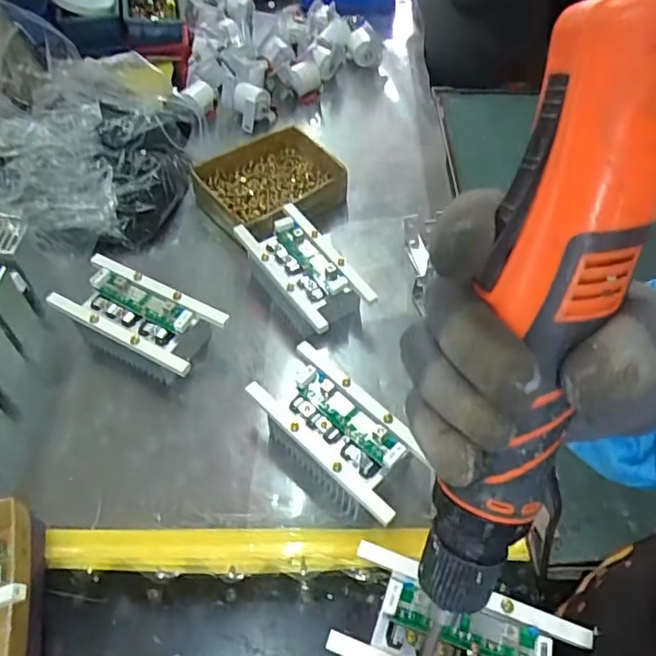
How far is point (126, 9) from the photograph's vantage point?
855 mm

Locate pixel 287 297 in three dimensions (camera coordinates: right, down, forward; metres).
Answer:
(-0.045, -0.034, 0.626)

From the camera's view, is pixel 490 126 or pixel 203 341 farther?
pixel 490 126

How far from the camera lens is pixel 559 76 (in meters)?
0.17

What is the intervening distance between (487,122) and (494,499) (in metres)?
0.94

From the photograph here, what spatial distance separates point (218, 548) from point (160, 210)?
0.42 metres

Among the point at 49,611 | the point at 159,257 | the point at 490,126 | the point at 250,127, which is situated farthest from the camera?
the point at 490,126

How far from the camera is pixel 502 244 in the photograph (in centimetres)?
17.9

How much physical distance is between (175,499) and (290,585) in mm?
134

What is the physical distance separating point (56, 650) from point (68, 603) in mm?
34

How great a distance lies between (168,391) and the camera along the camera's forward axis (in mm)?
592

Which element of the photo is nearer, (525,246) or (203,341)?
(525,246)

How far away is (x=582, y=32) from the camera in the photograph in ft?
0.52

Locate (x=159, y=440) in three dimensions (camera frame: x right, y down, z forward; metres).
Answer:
(-0.167, 0.112, 0.557)

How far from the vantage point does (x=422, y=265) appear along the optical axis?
0.75 m

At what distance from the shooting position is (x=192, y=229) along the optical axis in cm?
76.5

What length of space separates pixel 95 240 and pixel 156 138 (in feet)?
0.53

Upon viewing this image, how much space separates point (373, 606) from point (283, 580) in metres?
0.08

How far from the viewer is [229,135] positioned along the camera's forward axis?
34.64 inches

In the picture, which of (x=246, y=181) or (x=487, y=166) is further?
(x=487, y=166)

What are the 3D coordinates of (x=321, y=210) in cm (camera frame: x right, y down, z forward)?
(-0.9, -15.8, 75.1)

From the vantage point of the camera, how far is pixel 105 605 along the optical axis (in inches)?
18.44

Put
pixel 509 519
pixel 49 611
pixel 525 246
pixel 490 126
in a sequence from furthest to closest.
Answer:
pixel 490 126, pixel 49 611, pixel 509 519, pixel 525 246
